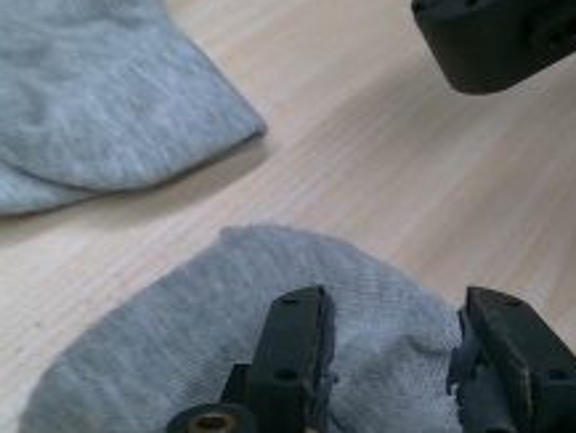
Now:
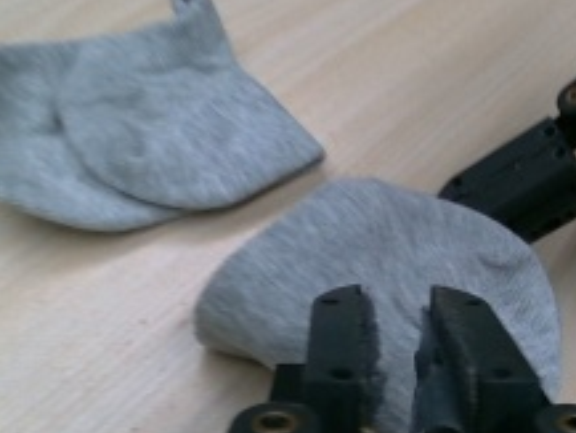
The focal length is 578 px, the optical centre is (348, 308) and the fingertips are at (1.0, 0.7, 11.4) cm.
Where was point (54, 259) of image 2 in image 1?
out of view
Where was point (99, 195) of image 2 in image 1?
out of view
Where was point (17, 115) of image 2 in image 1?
out of view
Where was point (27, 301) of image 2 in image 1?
out of view
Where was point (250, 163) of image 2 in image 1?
[175, 137]
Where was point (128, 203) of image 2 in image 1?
[25, 181]
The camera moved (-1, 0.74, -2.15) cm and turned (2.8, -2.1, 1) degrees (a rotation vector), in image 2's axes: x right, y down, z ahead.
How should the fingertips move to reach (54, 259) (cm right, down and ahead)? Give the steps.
Match in image 1: out of view, so can't triangulate
Estimated depth ~ 15.5 cm
Right of the camera = (x - centre x) * depth / focal length = (54 - 348) * 15.5 / 578 = -7.9 cm
Down from the camera = (y - centre y) * depth / focal length = (259 - 308) * 15.5 / 578 = -1.3 cm
From the fingertips = (right, down, depth) - fingertips = (-7.9, -1.3, 15.5) - (1.0, 0.7, 11.4) = (-8.9, -2.0, 4.1) cm
Is that point where the fingertips would close? no
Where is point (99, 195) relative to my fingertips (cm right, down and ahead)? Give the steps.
Match in image 1: out of view, so can't triangulate
Estimated depth ~ 15.8 cm
Right of the camera = (x - centre x) * depth / focal length = (99 - 348) * 15.8 / 578 = -6.8 cm
Down from the camera = (y - centre y) * depth / focal length = (195 - 308) * 15.8 / 578 = -3.1 cm
From the fingertips = (right, down, depth) - fingertips = (-6.8, -3.1, 15.8) - (1.0, 0.7, 11.4) = (-7.8, -3.8, 4.4) cm
Is that point where the fingertips would close? no
